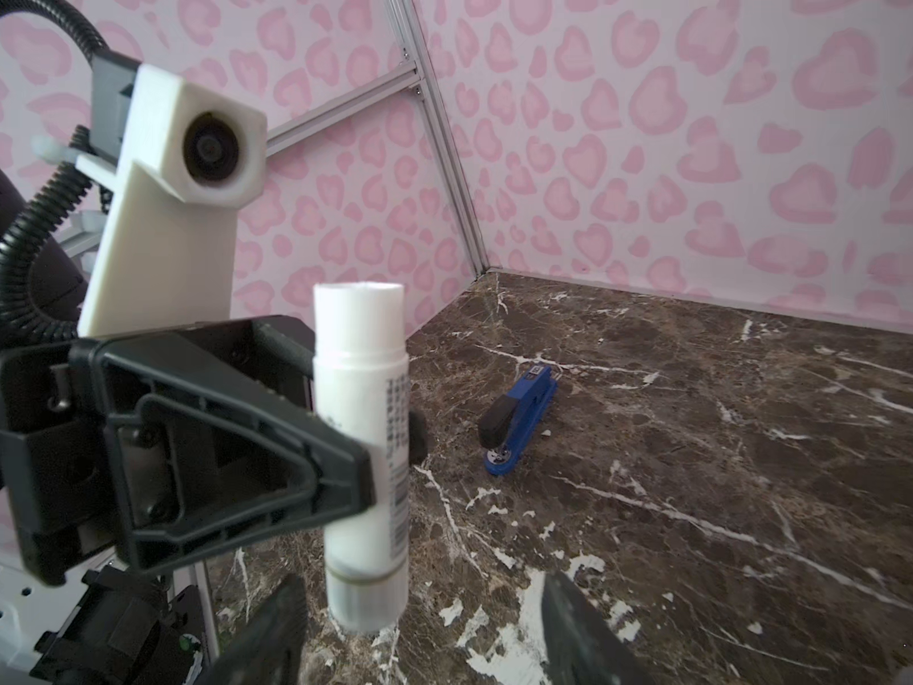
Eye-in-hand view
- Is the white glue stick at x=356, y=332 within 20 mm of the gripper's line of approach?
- no
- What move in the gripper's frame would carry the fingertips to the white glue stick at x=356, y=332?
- Shift 1.4 cm left, 4.8 cm up and 2.2 cm forward.
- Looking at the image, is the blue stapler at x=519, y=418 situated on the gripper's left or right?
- Pretty sure it's right.
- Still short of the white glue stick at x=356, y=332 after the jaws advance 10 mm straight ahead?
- yes
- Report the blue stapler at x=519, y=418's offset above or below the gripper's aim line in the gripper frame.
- The up/down move of the end effector in its own frame that lines it up with the blue stapler at x=519, y=418 is 19.9 cm down.
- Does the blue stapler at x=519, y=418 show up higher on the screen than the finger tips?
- Yes.
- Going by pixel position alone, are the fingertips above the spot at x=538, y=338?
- No.
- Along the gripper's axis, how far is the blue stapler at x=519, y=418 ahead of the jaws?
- About 31.7 cm.
